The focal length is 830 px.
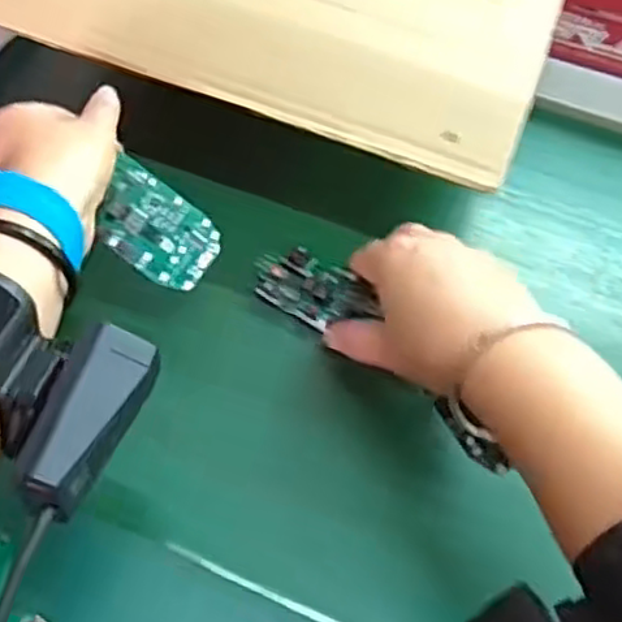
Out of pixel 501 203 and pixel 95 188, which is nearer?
pixel 95 188

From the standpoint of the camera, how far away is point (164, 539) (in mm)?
401

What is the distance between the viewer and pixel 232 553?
40.8cm

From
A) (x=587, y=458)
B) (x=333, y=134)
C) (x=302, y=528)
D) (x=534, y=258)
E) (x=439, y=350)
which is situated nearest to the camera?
(x=587, y=458)

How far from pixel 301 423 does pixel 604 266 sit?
0.723ft

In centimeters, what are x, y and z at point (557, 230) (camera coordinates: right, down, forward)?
(15.4, -5.1, 53.7)

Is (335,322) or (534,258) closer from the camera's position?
(335,322)

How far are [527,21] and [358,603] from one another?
34.6 cm

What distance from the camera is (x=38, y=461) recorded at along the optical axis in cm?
28.2

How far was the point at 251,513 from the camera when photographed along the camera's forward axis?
1.370ft

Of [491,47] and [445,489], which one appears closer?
[445,489]

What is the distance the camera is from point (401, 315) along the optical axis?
15.40 inches

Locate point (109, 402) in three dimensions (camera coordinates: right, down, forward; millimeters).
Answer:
(-74, 34, 303)

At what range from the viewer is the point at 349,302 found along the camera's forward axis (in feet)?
1.576

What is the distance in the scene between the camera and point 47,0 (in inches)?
18.36

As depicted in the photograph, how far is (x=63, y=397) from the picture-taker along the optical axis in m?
0.297

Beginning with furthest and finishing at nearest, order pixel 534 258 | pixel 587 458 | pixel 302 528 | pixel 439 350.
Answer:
pixel 534 258
pixel 302 528
pixel 439 350
pixel 587 458

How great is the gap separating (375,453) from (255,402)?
2.59 inches

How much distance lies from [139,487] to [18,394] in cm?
12.4

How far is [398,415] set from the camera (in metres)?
0.445

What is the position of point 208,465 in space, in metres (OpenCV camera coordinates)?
(-0.052, 0.076, 0.422)

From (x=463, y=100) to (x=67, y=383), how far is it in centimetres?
28.5
